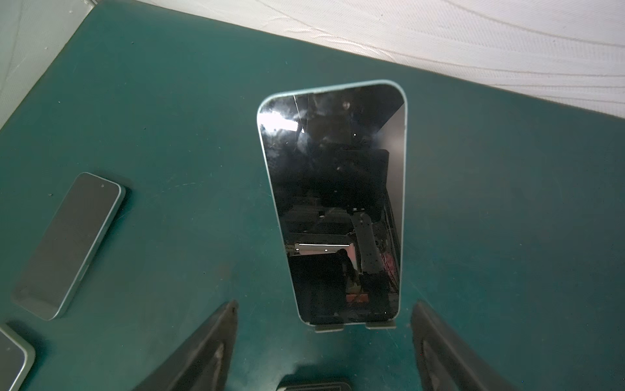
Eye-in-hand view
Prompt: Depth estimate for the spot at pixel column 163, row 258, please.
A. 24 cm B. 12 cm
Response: A

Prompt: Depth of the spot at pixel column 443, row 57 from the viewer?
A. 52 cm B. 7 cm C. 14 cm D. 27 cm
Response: D

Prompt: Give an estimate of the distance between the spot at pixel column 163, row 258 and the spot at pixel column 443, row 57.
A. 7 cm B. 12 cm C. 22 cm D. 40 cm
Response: D

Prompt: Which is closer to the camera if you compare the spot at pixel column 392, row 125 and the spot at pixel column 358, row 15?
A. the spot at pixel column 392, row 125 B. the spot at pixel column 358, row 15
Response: A

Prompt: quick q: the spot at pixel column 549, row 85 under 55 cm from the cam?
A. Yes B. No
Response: A

